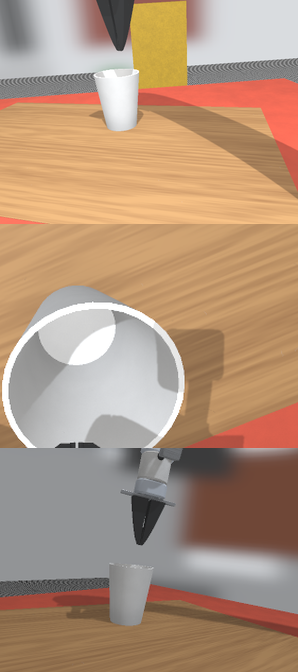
1. How far does the cup @ (x=93, y=377) lie from the point of view of this shot? (Unit: m) Format: JSON
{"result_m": 0.295}
2. For this image, determine the depth of the point at (x=73, y=400). (Unit: m) Format: JSON
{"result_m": 0.268}
3. How far does the point at (x=135, y=264) lie from the point of view of this shot? (Unit: m) Format: JSON
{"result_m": 0.305}
